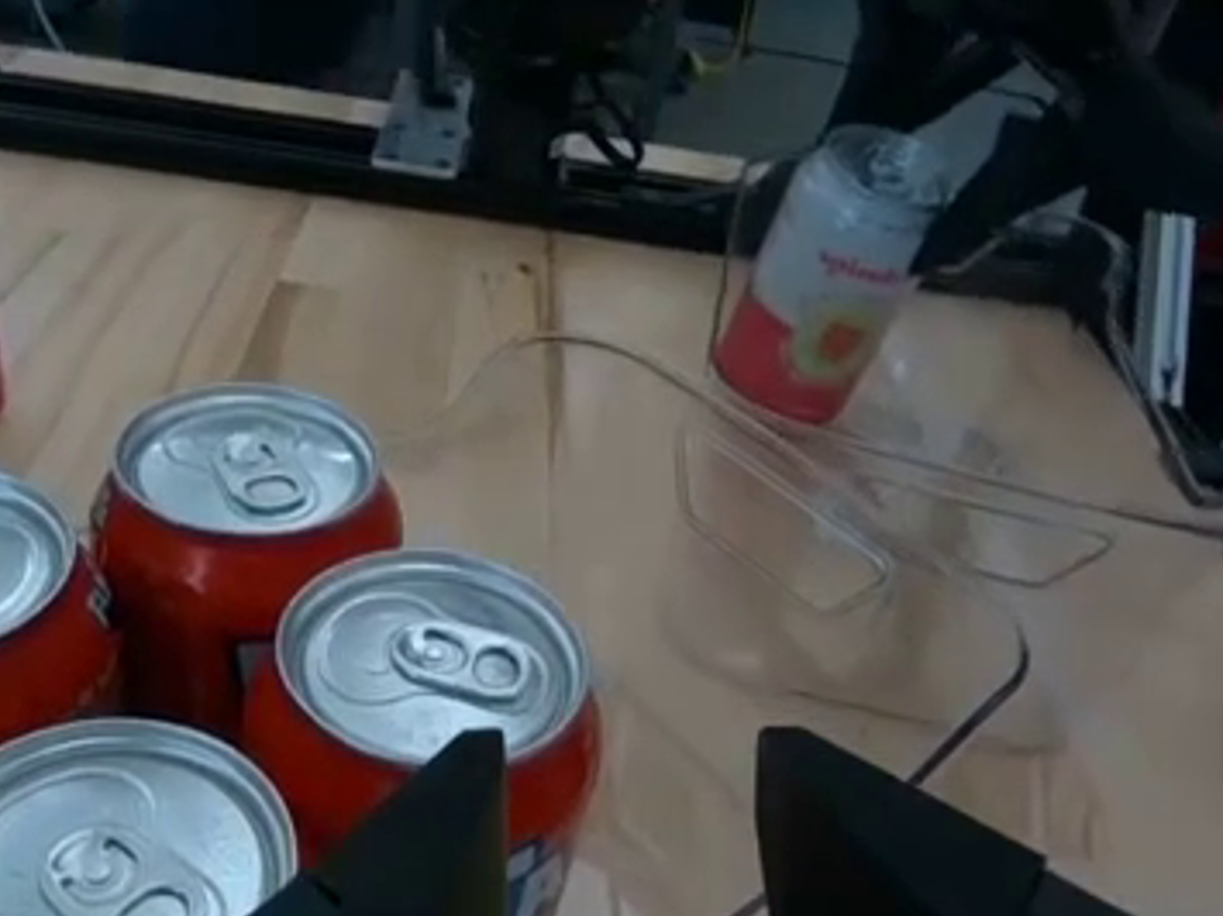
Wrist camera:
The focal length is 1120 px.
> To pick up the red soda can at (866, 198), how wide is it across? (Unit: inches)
I'd say 2.4 in.
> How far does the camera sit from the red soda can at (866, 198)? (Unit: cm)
I'd say 42.9 cm.
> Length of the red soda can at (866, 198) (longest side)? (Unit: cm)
Probably 12.2 cm.
